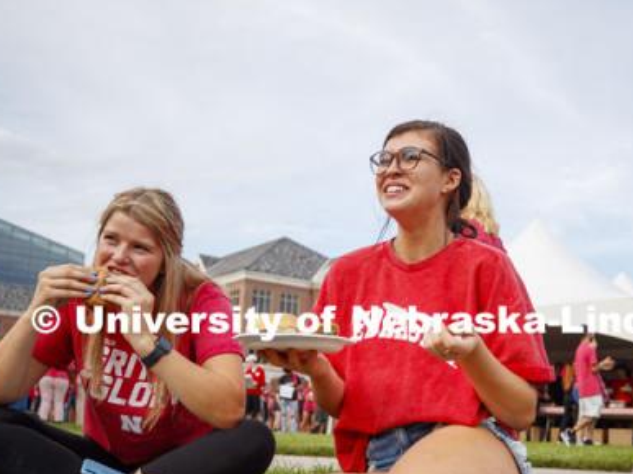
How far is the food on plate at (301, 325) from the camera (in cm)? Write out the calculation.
Opposite edges: (254, 324), (337, 325)
Actual span: about 26.9 cm
Span in the image = sqrt((337 - 254)^2 + (325 - 324)^2) = 83 px
Focal length: about 740 px
Distance from the camera = focal length * actual span / span in the image = 740 * 26.9 / 83 = 239.8 cm
